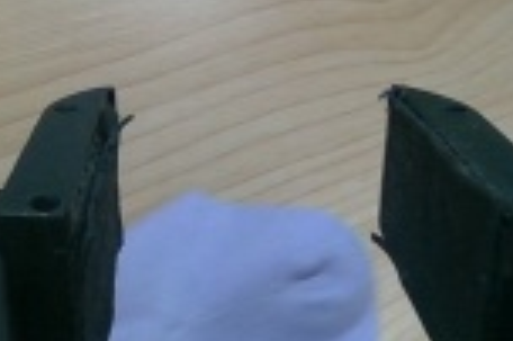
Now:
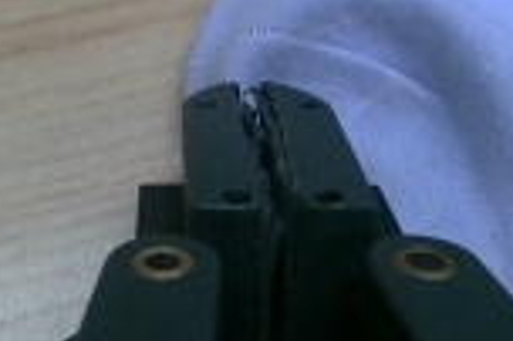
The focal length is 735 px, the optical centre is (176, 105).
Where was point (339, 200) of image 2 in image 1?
on the gripper
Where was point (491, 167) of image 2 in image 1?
out of view
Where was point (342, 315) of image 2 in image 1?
on the gripper
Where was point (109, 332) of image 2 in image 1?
on the gripper
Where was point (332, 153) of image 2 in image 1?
on the gripper
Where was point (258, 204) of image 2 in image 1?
on the gripper
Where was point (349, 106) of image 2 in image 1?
out of view
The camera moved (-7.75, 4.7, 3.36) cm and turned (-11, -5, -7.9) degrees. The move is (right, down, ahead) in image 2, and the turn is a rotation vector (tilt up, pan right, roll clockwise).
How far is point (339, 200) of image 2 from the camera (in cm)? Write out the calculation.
Match in image 1: it moves with the camera, so can't triangulate
Estimated depth ≈ 7.6 cm
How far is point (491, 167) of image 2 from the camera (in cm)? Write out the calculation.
Match in image 1: out of view, so can't triangulate
Estimated depth ≈ 10.6 cm
